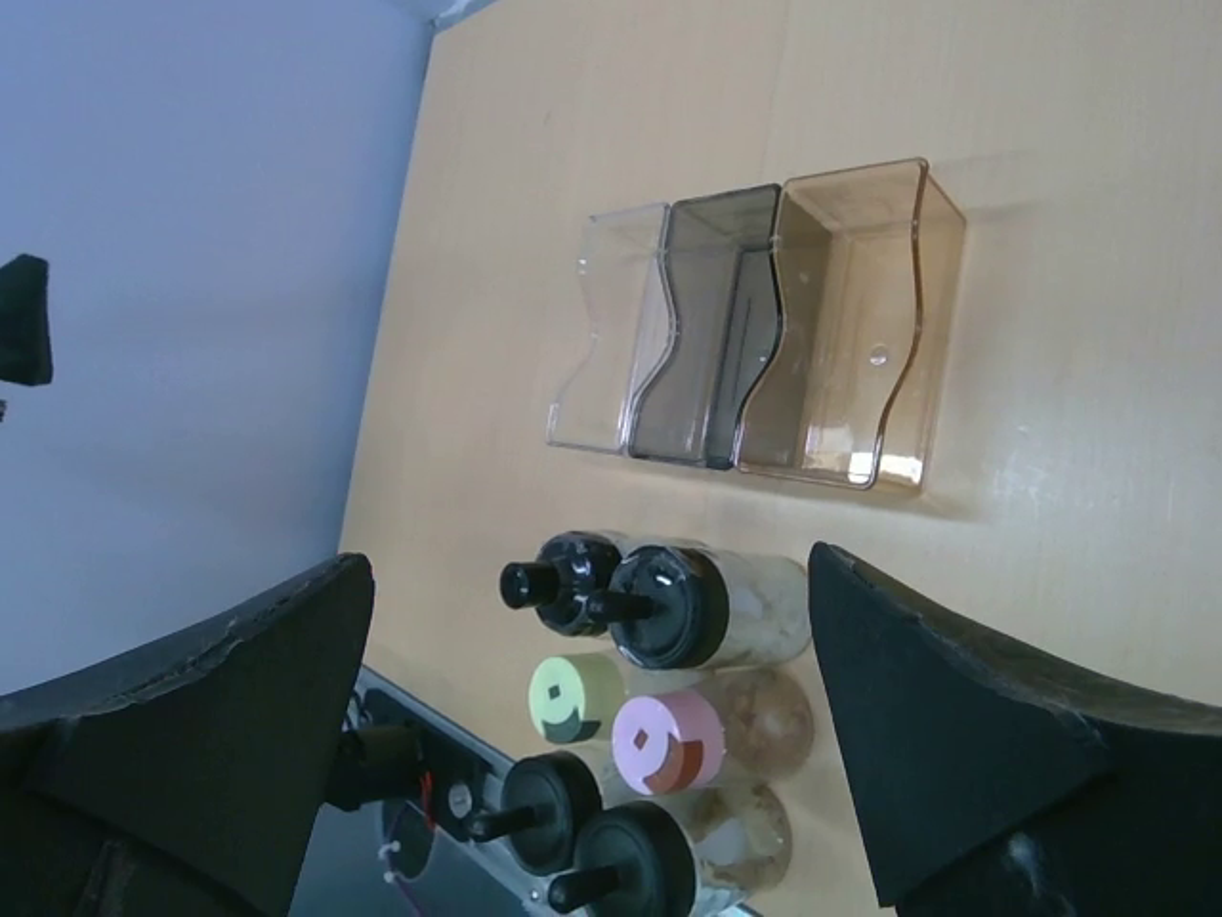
> Do you know how wide the pink cap is? Use millimeters. Roughly is fine.
Approximately 55 mm
> Find the distance between the jar at pixel column 646, row 858 and the camera. Use millimeters. Roughly is fine.
Approximately 348 mm
> Distance of the pink cap at pixel column 669, row 736 relative to the jar at pixel column 646, row 858? Use millimeters. Roughly is fine.
Approximately 57 mm
> Please report the distance between the lens and the pink cap. Use millimeters. Roughly is fine.
Approximately 351 mm
